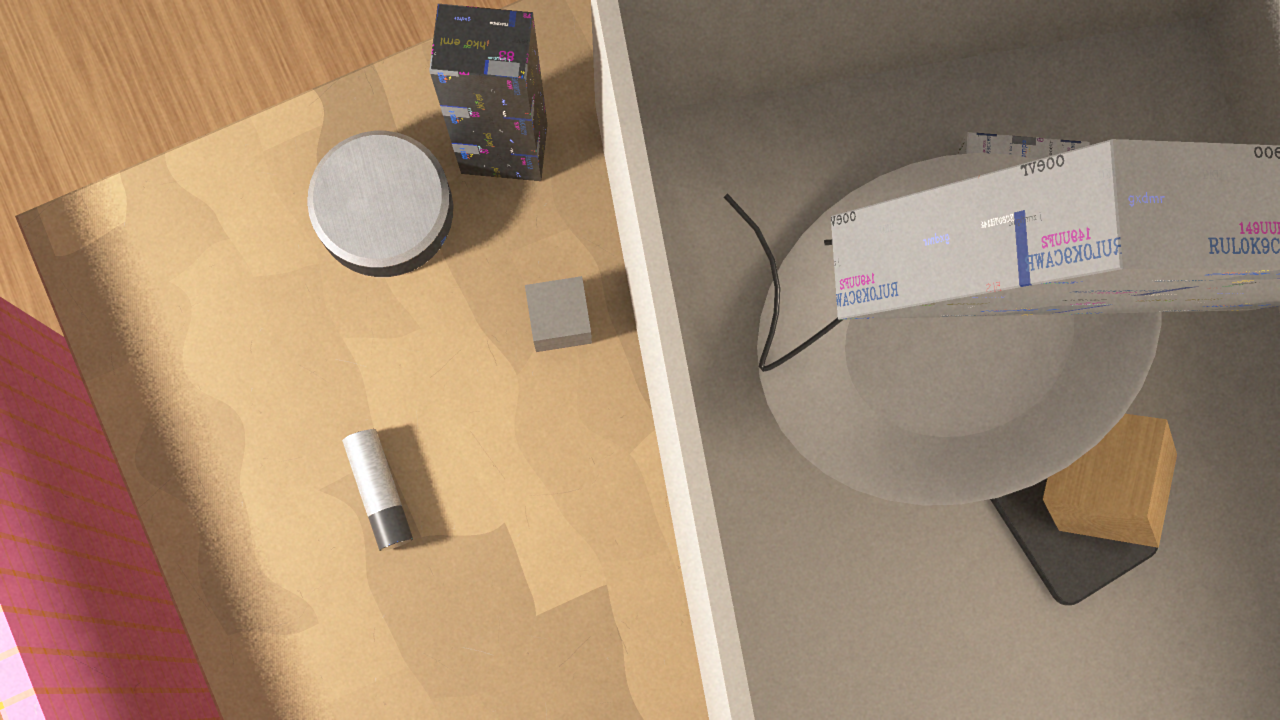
Estimate the camera's range to the spot at [401, 657]. (in cm) Leave out the unit.
=> 102.5
the depth at the spot at [700, 385] in cm? Leave out the unit.
=> 105.4
Looking at this photo, what's the depth of the can at pixel [380, 203] in cm? Leave out the unit.
=> 104.0
Estimate the camera's range to the spot at [105, 545]. (in cm) Leave out the unit.
=> 119.9
How far off is the cube at pixel [558, 314] from whoever took this picture in cm? Leave out the unit.
=> 102.9
Give the depth of the spot at [890, 579] relative to the camera. (in cm) Leave out the unit.
=> 103.3
Check: the battery at pixel [377, 489] nearer than 70 centimetres to camera?
=> No
